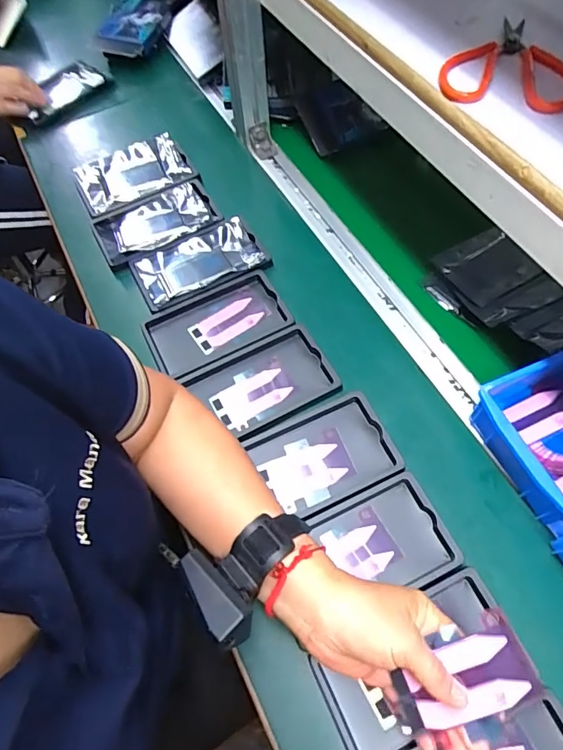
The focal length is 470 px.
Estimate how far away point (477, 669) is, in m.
0.312
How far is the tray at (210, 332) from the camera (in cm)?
54.6
